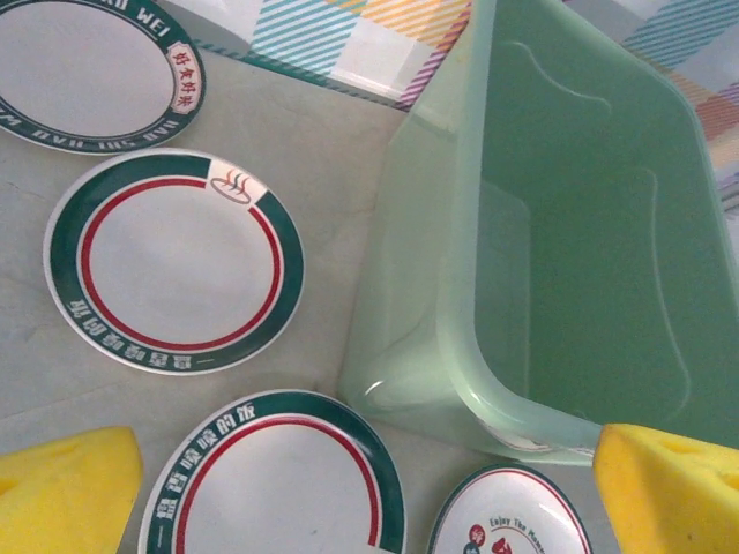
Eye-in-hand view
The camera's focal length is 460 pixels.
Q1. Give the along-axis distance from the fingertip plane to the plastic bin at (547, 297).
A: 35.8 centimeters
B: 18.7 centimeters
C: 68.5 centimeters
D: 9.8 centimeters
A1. A

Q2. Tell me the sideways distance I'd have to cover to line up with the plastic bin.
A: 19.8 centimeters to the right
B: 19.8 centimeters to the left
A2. A

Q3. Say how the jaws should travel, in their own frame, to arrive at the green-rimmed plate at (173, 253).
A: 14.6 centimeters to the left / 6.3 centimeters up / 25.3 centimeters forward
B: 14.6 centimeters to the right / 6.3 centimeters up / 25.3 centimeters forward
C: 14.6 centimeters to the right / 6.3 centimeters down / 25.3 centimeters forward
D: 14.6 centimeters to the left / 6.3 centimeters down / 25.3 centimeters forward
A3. D

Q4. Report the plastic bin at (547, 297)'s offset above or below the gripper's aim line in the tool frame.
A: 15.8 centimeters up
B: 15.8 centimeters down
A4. B

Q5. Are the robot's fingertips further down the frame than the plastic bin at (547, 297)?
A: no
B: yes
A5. B

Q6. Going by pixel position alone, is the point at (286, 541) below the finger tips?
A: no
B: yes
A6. B

